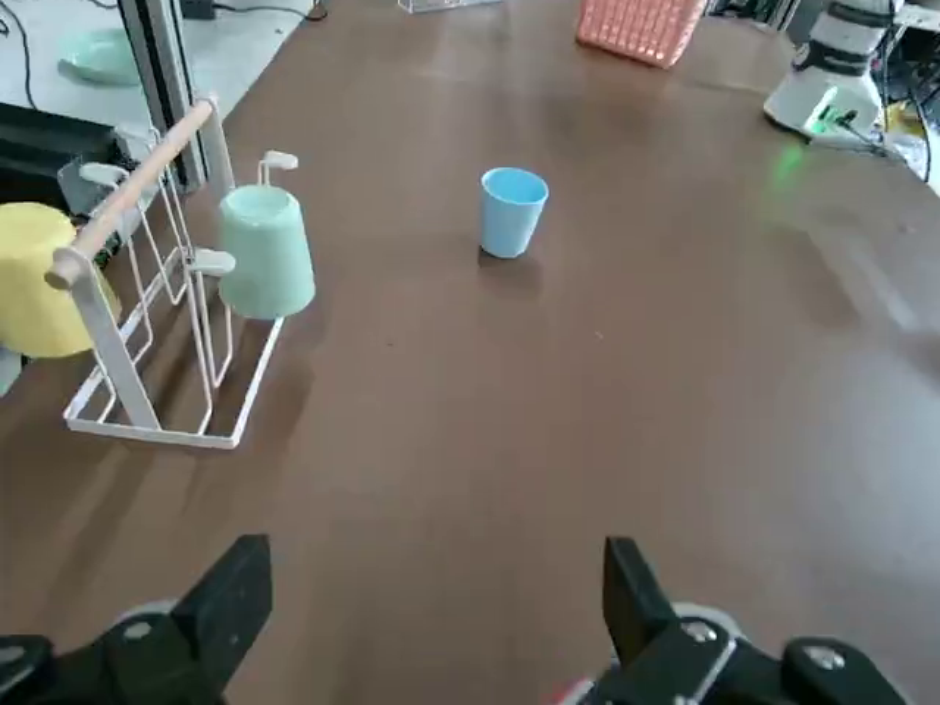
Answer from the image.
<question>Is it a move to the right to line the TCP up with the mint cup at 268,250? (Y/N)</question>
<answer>N</answer>
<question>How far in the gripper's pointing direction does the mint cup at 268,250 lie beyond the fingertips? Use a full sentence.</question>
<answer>The along-axis distance from the fingertips to the mint cup at 268,250 works out to 26.9 centimeters.</answer>
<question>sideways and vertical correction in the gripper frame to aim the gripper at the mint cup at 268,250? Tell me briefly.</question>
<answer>Move 14.5 centimeters left and 9.7 centimeters up.</answer>
